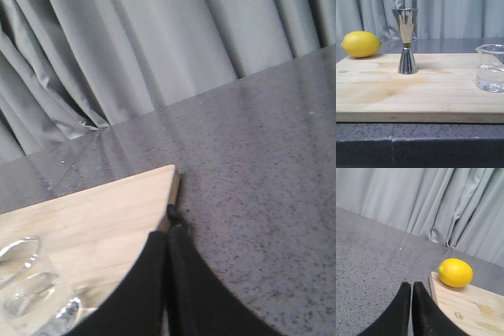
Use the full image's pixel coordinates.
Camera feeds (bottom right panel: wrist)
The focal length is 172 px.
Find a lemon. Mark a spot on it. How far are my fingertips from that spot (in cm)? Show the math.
Where the fingertips would meet: at (411, 293), depth ≈ 11.6 cm
Lemon: at (456, 272), depth ≈ 35.8 cm
Forward = object depth − fingertip depth = 35.8 − 11.6 = 24.2 cm
Right of the fingertips ≈ 9.1 cm
Down from the fingertips ≈ 2.4 cm
Straight-line distance = √(forward² + right² + down²) = √(24.2² + 9.1² + 2.4²) = 26.0 cm
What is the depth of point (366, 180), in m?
0.65
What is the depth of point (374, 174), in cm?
65.9
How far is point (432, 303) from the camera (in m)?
0.09
